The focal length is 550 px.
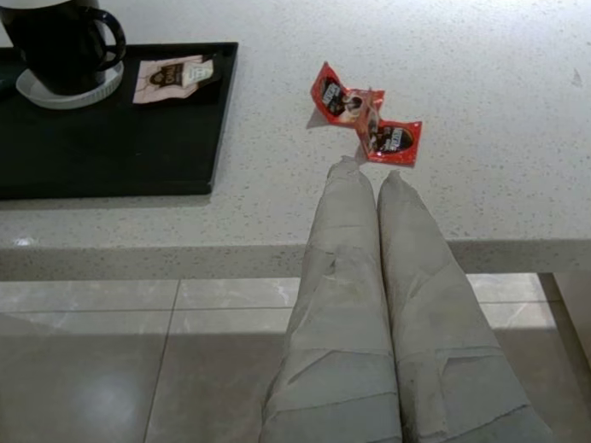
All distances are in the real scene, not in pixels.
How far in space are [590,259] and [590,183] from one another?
0.07 m

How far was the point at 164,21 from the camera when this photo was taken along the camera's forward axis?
2.154 ft

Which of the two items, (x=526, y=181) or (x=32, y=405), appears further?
(x=32, y=405)

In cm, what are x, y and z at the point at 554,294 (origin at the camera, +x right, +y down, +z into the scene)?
(71.6, 20.3, 148.5)

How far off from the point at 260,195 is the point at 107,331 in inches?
45.57

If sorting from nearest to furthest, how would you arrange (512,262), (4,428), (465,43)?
(512,262), (465,43), (4,428)

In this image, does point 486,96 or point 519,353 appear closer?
point 486,96

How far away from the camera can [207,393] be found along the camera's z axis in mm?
1331

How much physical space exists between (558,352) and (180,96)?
122.8cm

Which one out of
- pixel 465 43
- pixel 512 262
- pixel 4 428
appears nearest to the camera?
pixel 512 262

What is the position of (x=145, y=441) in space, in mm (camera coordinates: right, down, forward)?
(-337, 497, 1254)

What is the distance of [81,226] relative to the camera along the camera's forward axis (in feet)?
1.39

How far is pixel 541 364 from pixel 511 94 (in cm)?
103.4

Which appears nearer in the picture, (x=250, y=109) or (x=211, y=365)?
(x=250, y=109)

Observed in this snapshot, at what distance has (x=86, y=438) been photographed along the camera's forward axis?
1265 mm

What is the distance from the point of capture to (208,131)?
500 millimetres

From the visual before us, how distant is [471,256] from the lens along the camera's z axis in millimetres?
406

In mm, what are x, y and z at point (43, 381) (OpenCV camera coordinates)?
(-607, 389, 1363)

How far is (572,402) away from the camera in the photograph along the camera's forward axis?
4.192 feet

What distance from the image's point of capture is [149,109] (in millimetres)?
528

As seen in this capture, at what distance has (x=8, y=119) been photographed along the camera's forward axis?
520 millimetres

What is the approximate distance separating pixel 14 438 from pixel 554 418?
48.93 inches

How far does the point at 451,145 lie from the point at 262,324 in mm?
1056
